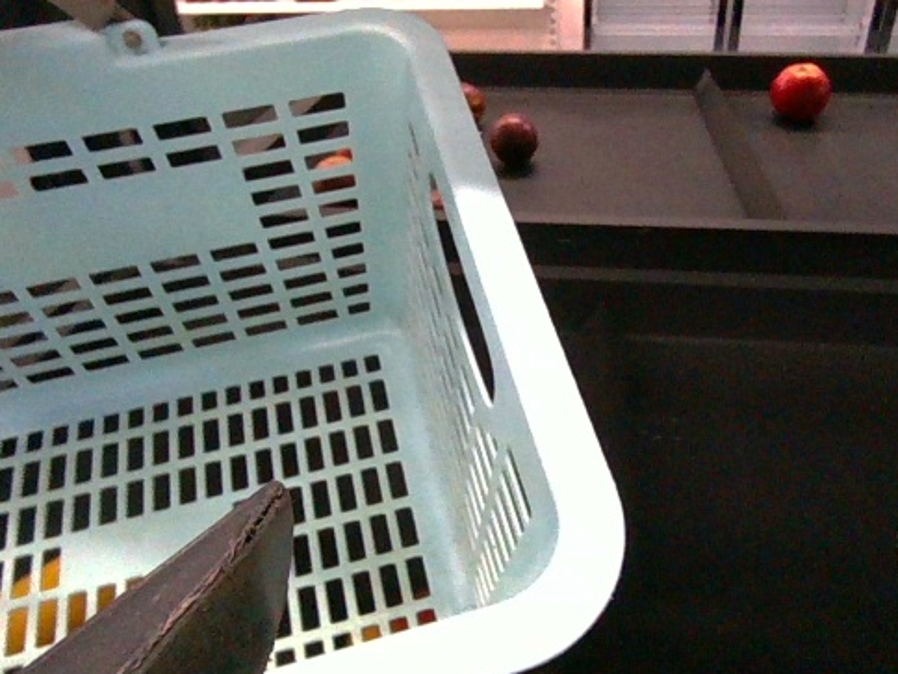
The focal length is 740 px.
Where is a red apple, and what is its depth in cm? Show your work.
Location: (798, 90)
Endpoints: (777, 116), (823, 71)
Apparent size = √((823 - 777)² + (116 - 71)²) = 64 px
Real size ≈ 9.7 cm
Distance = focal length · real size / apparent size = 740 · 9.7 / 64 = 112.2 cm
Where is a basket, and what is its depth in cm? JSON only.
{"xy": [516, 359], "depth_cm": 23.1}
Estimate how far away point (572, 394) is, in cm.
22.4
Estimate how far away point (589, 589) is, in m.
0.18
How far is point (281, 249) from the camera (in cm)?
40.2
